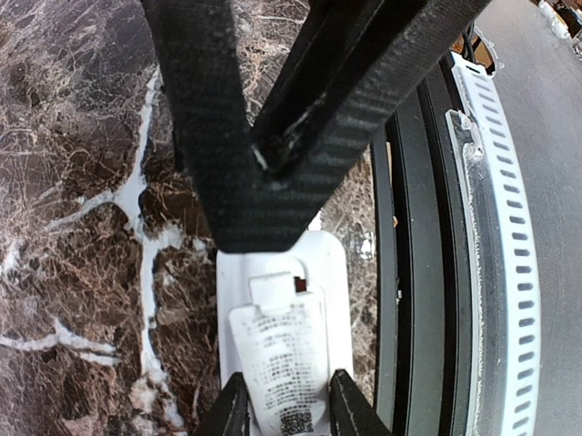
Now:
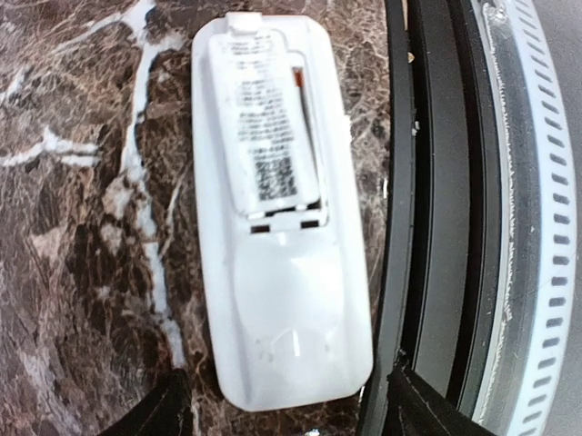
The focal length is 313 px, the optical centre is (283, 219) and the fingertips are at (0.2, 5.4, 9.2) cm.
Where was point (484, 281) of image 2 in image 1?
[456, 413]
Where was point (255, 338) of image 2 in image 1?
out of view
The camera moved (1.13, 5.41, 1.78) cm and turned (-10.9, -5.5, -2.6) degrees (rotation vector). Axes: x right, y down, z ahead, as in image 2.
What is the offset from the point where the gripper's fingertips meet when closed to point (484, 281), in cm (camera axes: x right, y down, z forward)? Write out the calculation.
Same point in image 1: (456, 413)
Lens distortion: too large to triangulate
Depth ≈ 11.2 cm
Right of the camera ≈ 8.5 cm
Down from the camera ≈ 2.6 cm
From the fingertips = (right, down, depth) − fingertips = (8.5, 2.6, 11.2) − (0.2, 5.4, 9.2) = (8.3, -2.8, 2.0) cm
Between the fingers? no
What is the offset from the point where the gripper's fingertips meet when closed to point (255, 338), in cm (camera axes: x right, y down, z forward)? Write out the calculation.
Same point in image 1: out of view, so can't triangulate
Depth ≈ 8.2 cm
Right of the camera ≈ -0.8 cm
Down from the camera ≈ 3.3 cm
From the fingertips = (right, down, depth) − fingertips = (-0.8, 3.3, 8.2) − (0.2, 5.4, 9.2) = (-1.0, -2.1, -1.0) cm
Between the fingers? no
